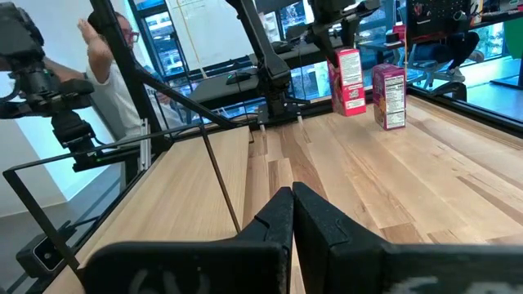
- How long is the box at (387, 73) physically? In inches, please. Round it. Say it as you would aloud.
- Five inches
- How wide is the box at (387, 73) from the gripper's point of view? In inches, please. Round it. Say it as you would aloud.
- Three inches
